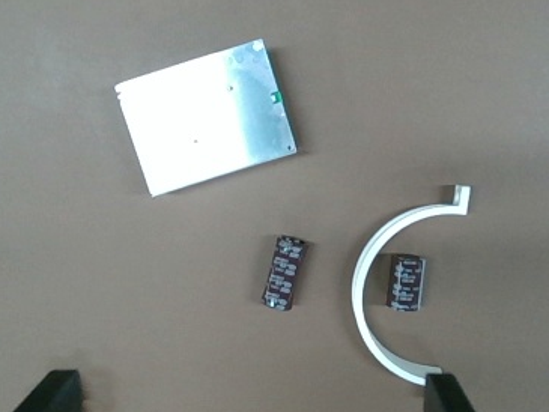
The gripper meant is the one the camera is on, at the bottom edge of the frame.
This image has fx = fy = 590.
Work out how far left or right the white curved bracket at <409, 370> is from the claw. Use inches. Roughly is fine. 5 in to the right or so.
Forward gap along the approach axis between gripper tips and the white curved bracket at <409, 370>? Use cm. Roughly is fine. Roughly 35 cm ahead of the tips.
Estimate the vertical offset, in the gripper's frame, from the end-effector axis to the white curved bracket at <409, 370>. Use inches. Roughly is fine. Shift 5 in down.
